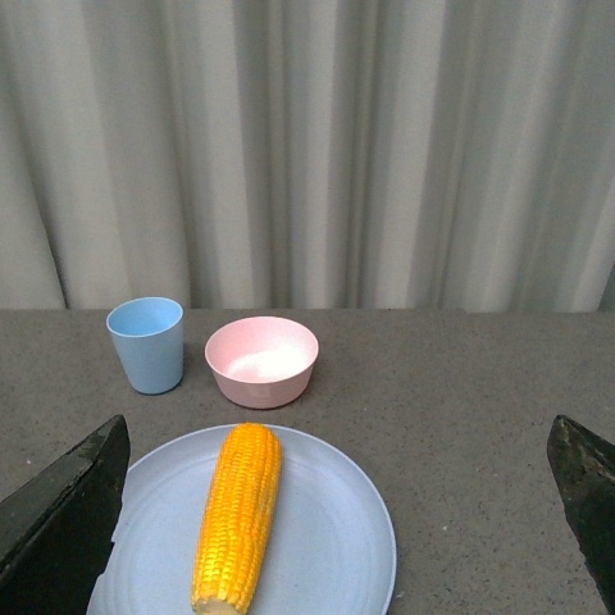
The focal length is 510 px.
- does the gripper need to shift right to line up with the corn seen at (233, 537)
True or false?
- False.
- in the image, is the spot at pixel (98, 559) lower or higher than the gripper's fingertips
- Lower.
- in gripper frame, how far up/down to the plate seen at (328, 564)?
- Down: 10.7 in.
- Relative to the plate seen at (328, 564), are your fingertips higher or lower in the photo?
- Higher.
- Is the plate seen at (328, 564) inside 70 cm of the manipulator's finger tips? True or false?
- True.
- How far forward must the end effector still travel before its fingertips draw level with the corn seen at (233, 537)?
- 5.7 in.
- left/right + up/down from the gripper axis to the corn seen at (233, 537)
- Left: 1.8 in, then down: 9.2 in.
